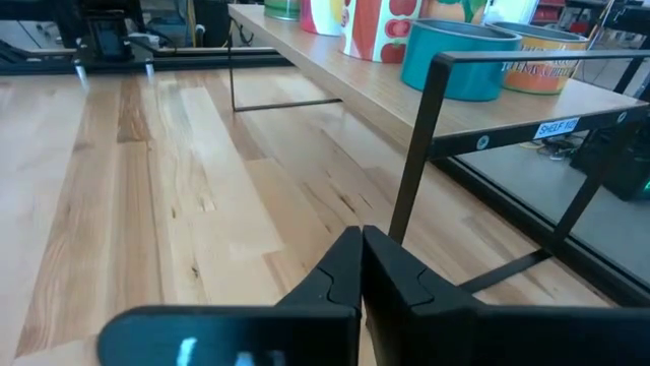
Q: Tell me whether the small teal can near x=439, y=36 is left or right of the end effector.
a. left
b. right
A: b
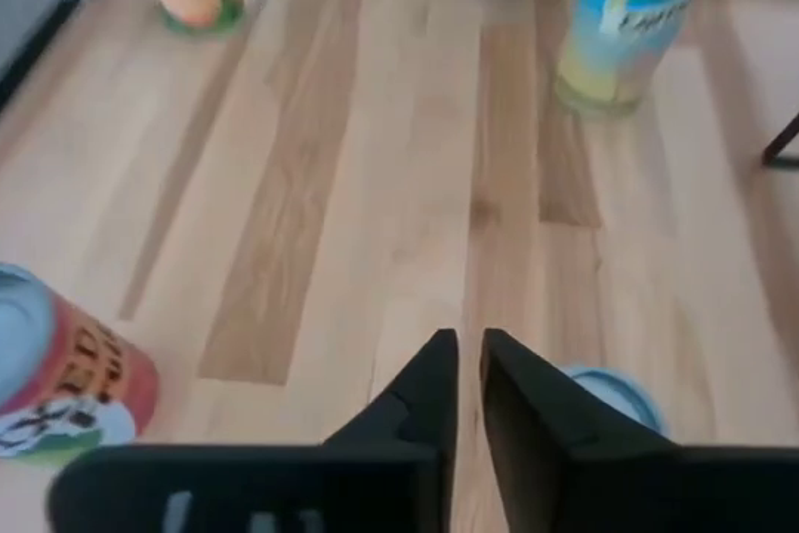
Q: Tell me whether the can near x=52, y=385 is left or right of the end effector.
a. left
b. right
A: a
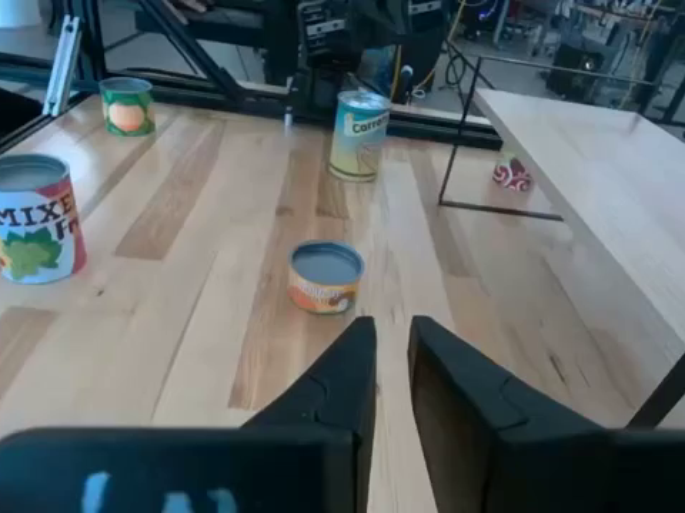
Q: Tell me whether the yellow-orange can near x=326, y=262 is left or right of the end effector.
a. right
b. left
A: b
